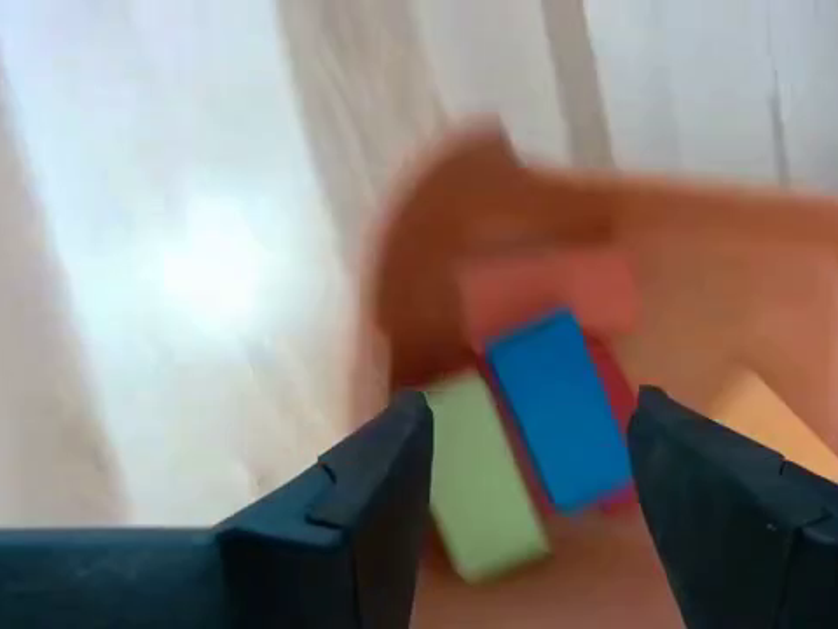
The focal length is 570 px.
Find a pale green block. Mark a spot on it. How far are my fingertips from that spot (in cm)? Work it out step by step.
Where the fingertips would meet: at (528, 419), depth: about 11.0 cm
Pale green block: at (484, 512), depth: about 17.0 cm
Forward = object depth - fingertip depth = 17.0 - 11.0 = 6.0 cm
Right of the fingertips: about -0.8 cm
Down from the fingertips: about 3.9 cm
Total distance = sqrt(forward^2 + right^2 + down^2) = sqrt(6.0^2 + (-0.8)^2 + 3.9^2) = 7.2 cm
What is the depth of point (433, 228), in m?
0.19
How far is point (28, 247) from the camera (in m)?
0.17
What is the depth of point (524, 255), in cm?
19.5
